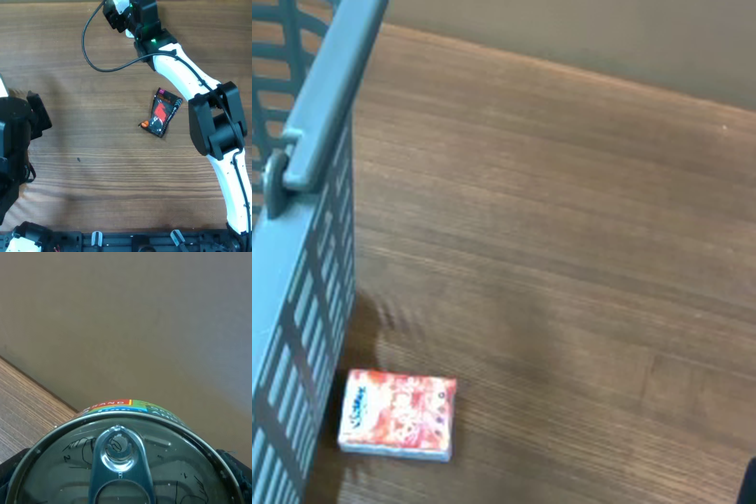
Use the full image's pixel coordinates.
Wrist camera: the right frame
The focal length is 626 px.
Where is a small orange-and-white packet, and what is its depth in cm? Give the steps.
Pixel: (398, 414)
Endpoints: (343, 408), (452, 421)
Size in the image = √((452 − 343)² + (421 − 408)²) = 110 px
True size ≈ 7.2 cm
Distance = focal length × true size / size in the image = 626 × 7.2 / 110 = 41.0 cm
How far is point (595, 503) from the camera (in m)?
0.404
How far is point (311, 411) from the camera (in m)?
0.350
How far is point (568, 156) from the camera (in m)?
0.562
